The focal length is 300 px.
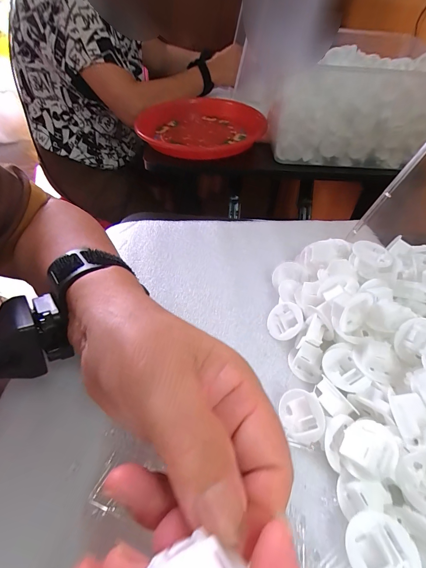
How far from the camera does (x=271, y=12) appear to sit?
591mm

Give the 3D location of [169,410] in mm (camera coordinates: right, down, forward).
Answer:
(-15, 44, 104)

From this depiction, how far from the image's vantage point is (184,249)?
1.083 feet

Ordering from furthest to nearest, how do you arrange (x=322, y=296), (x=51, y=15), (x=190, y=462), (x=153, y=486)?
(x=51, y=15), (x=322, y=296), (x=153, y=486), (x=190, y=462)

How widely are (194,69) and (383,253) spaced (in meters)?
0.63

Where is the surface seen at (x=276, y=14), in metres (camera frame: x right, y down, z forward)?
(0.125, -0.527, 0.578)

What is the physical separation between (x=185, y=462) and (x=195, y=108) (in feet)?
2.20

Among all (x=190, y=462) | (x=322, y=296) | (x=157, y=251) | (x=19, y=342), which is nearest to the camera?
(x=190, y=462)

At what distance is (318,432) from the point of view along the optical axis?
0.622 ft

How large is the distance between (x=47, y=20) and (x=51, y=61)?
0.222 feet

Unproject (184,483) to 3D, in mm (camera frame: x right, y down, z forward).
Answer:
(-9, 64, 95)

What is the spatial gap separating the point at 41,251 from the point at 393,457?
269 mm

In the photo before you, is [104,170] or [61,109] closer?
[61,109]

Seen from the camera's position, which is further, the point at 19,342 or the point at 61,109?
the point at 61,109

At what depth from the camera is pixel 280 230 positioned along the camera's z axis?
0.36m

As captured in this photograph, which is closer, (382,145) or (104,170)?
(382,145)

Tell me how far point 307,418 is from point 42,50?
32.55 inches

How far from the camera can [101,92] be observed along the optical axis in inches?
24.05

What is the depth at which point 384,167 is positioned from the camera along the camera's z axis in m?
0.51

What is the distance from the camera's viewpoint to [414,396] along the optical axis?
0.584 ft

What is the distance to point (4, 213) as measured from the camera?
0.778 ft

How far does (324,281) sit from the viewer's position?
0.818 feet

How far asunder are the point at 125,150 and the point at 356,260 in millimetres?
741
